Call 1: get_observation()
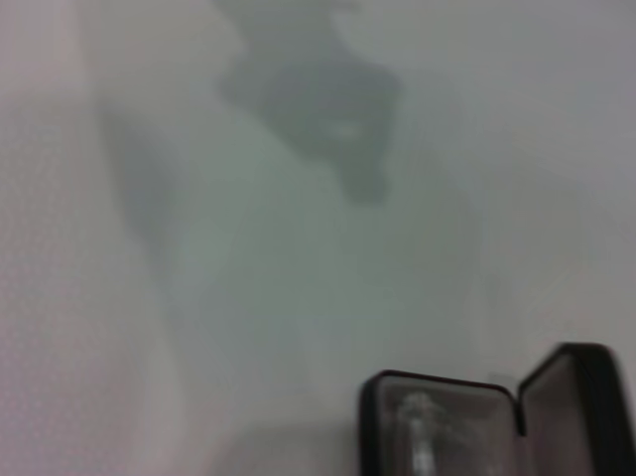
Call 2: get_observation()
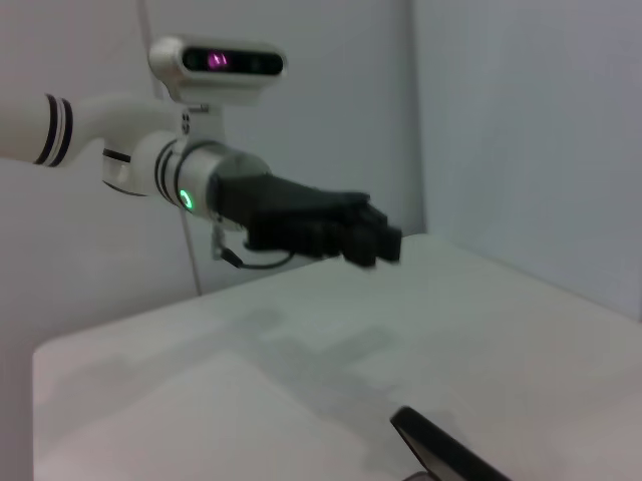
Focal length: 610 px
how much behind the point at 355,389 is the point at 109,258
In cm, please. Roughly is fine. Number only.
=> 27
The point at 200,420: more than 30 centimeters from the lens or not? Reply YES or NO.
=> YES.
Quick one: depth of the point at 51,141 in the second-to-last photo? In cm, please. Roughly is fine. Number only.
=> 24
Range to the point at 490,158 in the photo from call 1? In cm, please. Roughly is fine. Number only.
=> 34
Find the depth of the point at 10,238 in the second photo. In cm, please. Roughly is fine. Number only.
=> 78
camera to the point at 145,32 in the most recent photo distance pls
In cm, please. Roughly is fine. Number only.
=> 78
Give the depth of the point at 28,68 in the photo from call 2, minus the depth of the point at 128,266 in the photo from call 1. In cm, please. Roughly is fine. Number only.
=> 51
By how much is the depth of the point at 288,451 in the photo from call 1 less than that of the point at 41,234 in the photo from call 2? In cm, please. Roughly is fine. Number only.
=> 57
